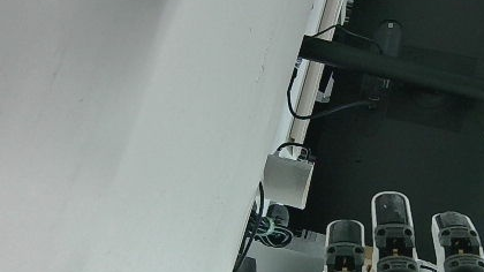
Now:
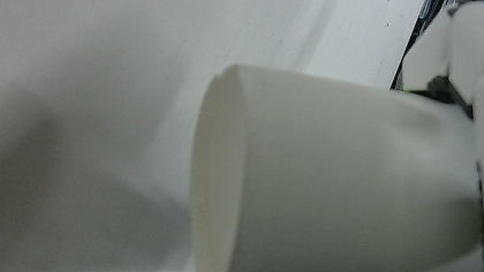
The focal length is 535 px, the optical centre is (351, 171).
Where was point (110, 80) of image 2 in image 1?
out of view
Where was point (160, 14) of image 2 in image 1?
out of view
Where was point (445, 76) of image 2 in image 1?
on the gripper
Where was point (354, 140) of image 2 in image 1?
out of view
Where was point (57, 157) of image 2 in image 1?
out of view
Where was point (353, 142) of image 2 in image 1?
out of view
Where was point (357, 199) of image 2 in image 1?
out of view
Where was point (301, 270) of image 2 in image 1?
out of view
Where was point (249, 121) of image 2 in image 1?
out of view
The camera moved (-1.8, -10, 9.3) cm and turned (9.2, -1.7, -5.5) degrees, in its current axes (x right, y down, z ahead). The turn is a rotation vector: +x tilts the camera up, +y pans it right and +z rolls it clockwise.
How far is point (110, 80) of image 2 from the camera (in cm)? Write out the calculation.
Same point in image 1: out of view, so can't triangulate
Depth by eye ≈ 12.6 cm
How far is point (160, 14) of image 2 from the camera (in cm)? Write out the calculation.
Same point in image 1: out of view, so can't triangulate
Depth by eye ≈ 13.7 cm
